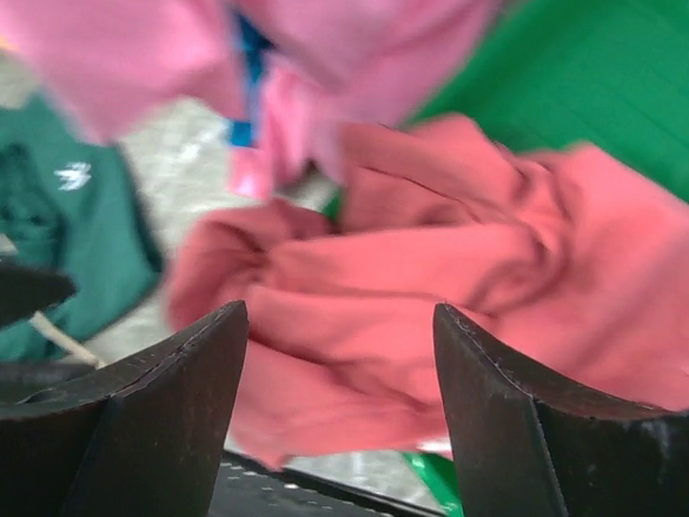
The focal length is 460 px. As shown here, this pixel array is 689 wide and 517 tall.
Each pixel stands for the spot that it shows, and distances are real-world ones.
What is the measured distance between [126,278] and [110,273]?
2.2 cm

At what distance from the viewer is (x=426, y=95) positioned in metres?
0.325

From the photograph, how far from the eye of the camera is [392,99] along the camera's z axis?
0.351 meters

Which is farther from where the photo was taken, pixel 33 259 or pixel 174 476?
pixel 33 259

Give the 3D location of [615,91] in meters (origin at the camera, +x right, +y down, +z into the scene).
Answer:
(0.193, -0.119, 0.322)

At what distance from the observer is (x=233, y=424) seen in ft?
0.833

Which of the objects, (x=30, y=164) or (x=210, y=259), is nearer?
(x=210, y=259)

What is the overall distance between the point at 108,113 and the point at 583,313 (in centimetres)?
23.7

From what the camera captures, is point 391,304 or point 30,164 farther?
point 30,164

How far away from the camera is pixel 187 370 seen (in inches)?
3.88

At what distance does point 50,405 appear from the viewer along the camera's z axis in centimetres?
6.8

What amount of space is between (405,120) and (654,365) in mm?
202

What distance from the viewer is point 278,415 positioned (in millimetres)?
248

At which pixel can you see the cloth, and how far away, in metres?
(339, 319), 0.257 metres

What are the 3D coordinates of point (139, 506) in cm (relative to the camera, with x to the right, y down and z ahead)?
(-3.5, 4.2, 7.8)

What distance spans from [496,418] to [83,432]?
66mm

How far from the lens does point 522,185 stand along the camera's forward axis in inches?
10.42

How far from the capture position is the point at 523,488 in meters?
0.069
